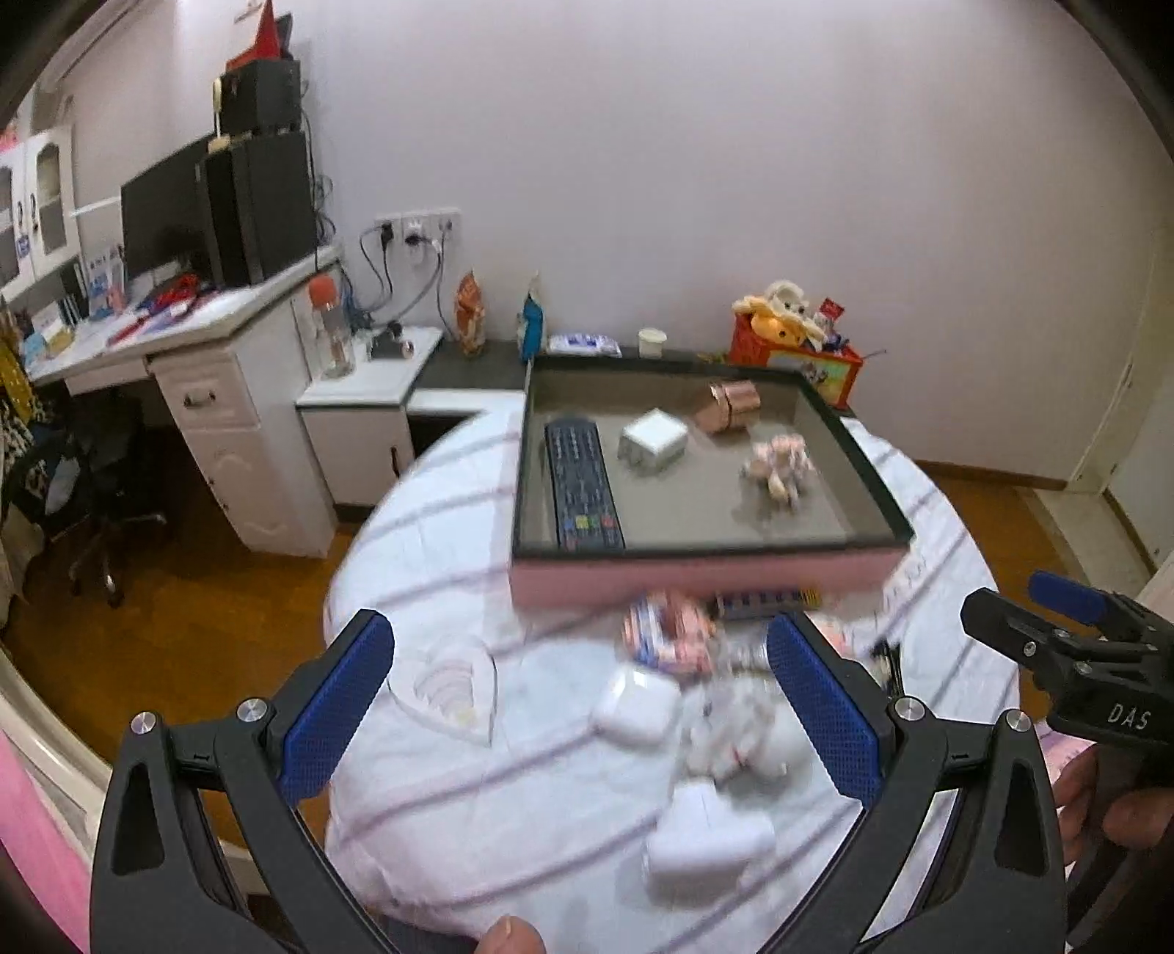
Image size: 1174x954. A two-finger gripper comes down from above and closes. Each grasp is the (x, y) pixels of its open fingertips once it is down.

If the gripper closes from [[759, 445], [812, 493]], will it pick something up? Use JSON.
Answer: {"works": true}

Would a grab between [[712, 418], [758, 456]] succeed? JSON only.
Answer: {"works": false, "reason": "misses"}

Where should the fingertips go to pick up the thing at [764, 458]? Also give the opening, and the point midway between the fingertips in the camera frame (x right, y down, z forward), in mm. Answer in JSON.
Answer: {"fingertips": [[756, 484], [812, 457]], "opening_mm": 77, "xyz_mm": [169, -10, 338]}

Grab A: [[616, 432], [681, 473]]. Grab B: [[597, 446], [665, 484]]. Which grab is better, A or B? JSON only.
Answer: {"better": "A", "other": "slips"}

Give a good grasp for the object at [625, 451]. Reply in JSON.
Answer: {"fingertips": [[618, 429], [693, 468]]}

